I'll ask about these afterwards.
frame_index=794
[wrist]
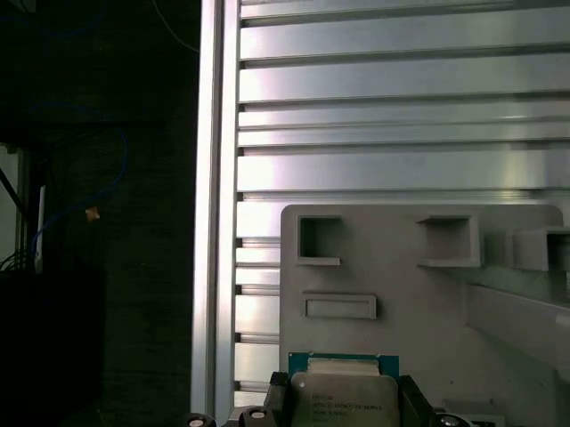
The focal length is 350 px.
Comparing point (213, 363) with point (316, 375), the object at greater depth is point (213, 363).
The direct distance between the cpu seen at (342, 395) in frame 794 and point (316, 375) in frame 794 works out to 13 mm.
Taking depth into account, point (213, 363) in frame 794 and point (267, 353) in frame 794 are 46 mm apart.
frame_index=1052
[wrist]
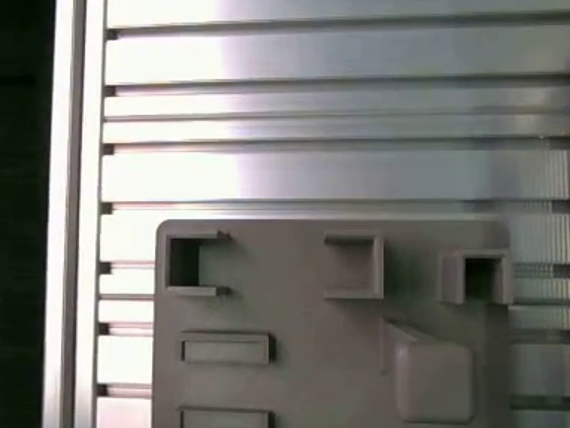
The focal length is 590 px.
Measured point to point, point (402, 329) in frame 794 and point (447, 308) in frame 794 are 40 mm apart.
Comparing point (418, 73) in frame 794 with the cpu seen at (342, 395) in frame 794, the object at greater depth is point (418, 73) in frame 794.
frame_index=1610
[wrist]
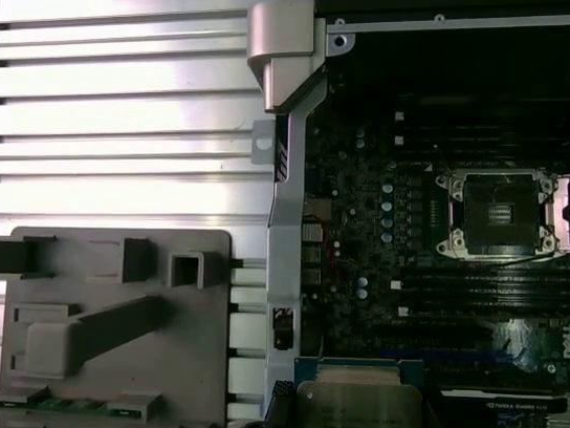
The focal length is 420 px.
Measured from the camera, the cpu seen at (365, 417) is 140 mm away.
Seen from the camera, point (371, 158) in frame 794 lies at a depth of 300 mm.
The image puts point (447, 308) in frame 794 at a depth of 282 mm.
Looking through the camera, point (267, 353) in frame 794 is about 301 mm away.
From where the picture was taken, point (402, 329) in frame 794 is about 283 mm away.
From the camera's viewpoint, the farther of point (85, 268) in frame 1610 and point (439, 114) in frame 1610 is point (85, 268) in frame 1610.
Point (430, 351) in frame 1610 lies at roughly 322 mm from the camera.
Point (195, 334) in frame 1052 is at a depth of 362 mm.
